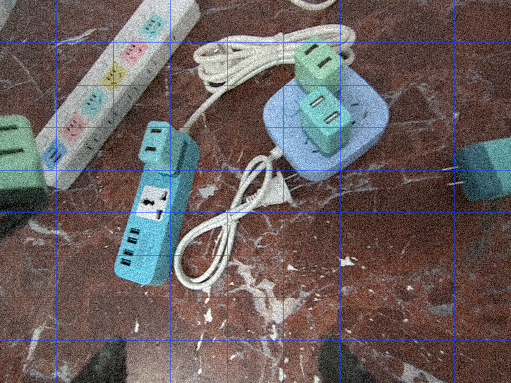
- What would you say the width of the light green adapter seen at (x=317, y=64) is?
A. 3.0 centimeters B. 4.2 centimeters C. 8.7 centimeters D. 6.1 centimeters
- B
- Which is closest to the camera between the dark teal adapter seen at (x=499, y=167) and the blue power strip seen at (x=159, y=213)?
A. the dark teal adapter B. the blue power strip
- A
